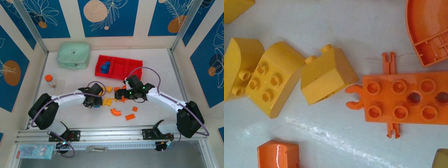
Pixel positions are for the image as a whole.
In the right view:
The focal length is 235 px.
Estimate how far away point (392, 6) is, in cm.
16.2
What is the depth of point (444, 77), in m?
0.135
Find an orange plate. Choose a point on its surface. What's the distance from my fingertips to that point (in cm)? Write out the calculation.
Where the fingertips would meet: at (317, 159), depth ~ 9.4 cm
Orange plate: at (434, 105), depth ~ 13.8 cm
Ahead = object depth - fingertip depth = 13.8 - 9.4 = 4.4 cm
Right of the fingertips ~ 7.0 cm
Down from the fingertips ~ -1.6 cm
Distance = sqrt(ahead**2 + right**2 + down**2) = sqrt(4.4**2 + 7.0**2 + (-1.6)**2) = 8.4 cm
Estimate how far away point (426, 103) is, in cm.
14.0
